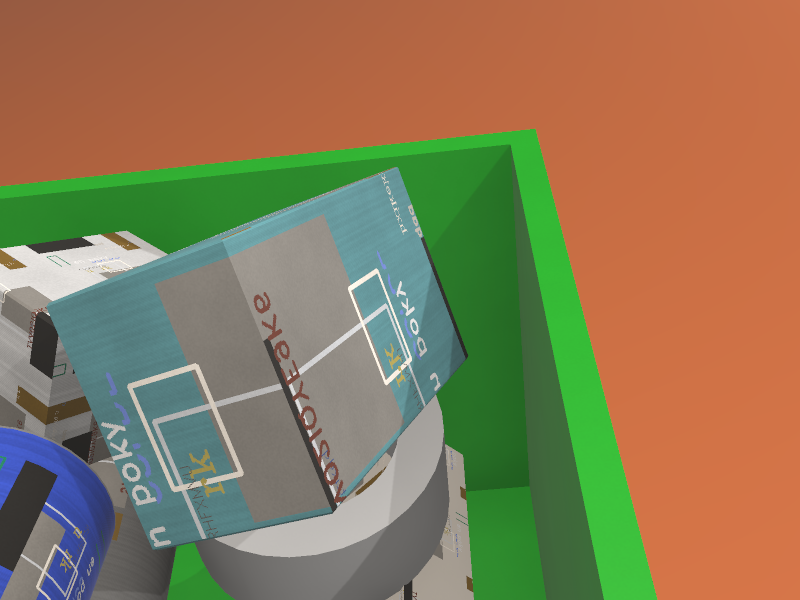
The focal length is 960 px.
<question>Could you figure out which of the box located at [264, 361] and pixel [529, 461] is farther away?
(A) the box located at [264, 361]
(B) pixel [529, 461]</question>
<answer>B</answer>
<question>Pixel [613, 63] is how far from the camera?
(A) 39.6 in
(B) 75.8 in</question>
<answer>A</answer>
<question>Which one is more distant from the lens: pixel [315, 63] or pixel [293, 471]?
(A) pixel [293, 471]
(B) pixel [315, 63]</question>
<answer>B</answer>
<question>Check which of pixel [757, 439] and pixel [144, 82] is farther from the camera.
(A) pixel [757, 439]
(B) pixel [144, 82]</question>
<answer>B</answer>
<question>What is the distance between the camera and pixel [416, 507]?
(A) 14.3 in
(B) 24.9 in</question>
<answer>A</answer>
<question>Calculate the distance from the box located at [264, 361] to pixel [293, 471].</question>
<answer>1.3 in.</answer>
